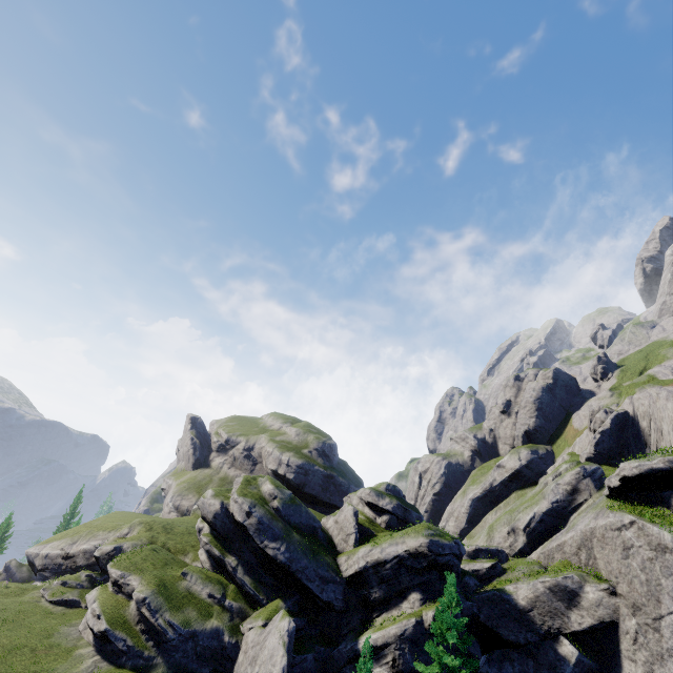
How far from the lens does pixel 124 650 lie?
86.8 ft

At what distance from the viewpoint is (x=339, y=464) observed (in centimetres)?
7044

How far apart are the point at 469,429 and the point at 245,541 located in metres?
60.2

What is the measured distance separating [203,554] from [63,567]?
20.5 meters

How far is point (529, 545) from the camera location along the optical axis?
41438mm

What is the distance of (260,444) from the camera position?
6700cm

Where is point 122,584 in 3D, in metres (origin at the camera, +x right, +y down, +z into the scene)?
(-19.58, 22.66, 30.80)

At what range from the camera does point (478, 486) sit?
63281 mm

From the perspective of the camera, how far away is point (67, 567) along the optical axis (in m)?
41.2

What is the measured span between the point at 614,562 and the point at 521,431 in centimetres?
4399

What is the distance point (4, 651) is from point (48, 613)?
23.2 ft

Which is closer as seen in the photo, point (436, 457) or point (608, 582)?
point (608, 582)

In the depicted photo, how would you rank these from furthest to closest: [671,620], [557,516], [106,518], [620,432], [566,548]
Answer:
1. [620,432]
2. [106,518]
3. [557,516]
4. [566,548]
5. [671,620]

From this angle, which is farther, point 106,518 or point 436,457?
point 436,457

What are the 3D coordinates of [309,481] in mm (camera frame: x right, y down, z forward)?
(-4664, 25150, 58531)

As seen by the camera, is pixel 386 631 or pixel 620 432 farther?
pixel 620 432

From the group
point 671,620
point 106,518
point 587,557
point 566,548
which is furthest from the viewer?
point 106,518

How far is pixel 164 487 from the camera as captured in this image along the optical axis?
220 feet

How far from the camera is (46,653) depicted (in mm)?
26000

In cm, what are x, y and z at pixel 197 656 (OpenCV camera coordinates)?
(-1145, 2632, 2766)

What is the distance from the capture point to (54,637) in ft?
91.6

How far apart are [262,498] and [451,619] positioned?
21093 mm

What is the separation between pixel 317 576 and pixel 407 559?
28.6ft
